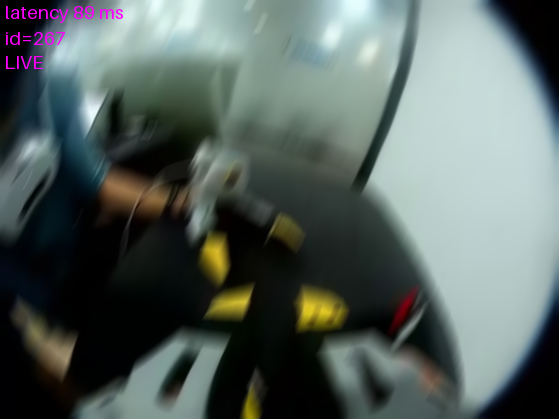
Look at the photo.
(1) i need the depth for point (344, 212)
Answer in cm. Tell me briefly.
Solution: It's about 55.0 cm away.
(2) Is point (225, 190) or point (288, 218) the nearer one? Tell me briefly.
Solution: That would be point (225, 190).
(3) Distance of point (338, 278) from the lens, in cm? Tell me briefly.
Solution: It's 31.9 cm away.
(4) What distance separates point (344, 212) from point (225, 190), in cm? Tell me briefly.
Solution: That's roughly 40.0 cm.
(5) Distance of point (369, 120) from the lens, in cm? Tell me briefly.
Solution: Somewhere near 76.8 cm.
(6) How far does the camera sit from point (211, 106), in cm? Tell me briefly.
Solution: Roughly 78.1 cm from the viewpoint.
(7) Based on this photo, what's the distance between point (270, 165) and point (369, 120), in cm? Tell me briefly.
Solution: Somewhere around 55.7 cm.
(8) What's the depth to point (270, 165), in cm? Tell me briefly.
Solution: Looks like 71.1 cm.
